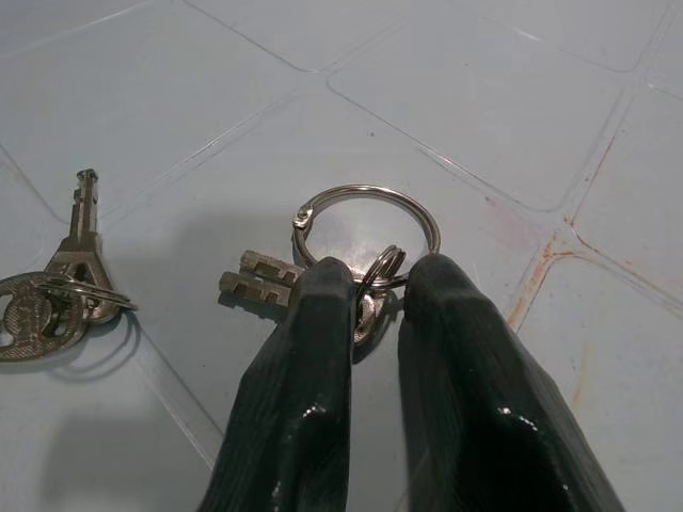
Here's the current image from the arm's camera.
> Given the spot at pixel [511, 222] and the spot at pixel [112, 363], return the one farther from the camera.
It's the spot at pixel [511, 222].
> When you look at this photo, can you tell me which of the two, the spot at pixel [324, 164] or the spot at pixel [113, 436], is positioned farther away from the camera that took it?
Probably the spot at pixel [324, 164].
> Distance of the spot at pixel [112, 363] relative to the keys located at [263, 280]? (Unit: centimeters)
It's about 3.9cm.
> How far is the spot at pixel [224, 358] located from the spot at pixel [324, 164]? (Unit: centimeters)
Close to 7.1cm.
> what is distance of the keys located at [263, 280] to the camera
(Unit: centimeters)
Looks like 10.9cm.
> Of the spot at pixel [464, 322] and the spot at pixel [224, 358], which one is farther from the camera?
That's the spot at pixel [224, 358].
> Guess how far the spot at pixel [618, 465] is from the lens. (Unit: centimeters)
Around 9.4cm.
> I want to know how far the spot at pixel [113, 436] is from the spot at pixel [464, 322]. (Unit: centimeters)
About 7.6cm apart.
